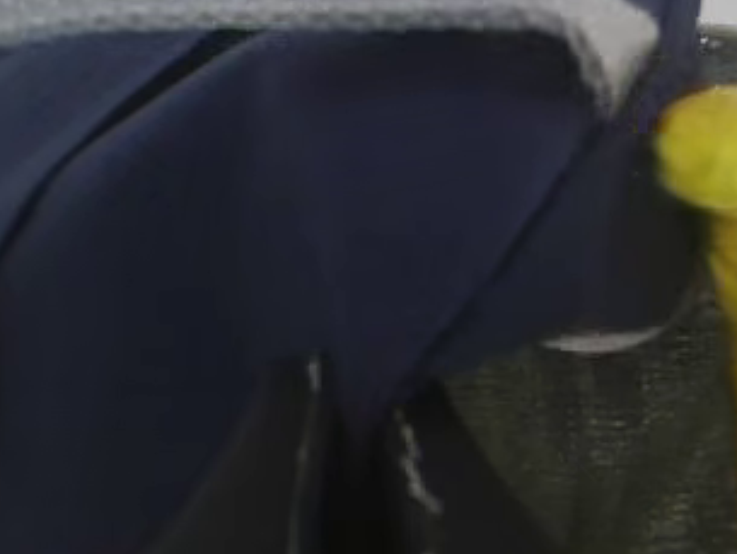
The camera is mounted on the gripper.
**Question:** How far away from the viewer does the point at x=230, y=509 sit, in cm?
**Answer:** Estimated at 9.0 centimeters.

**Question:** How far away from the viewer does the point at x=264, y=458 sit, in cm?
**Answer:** Estimated at 9.7 centimeters.

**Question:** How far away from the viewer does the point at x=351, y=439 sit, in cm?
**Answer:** Estimated at 10.7 centimeters.

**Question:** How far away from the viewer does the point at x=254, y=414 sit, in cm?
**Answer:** Estimated at 10.4 centimeters.

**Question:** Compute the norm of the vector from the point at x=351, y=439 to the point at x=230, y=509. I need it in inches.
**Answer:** About 0.8 inches apart.

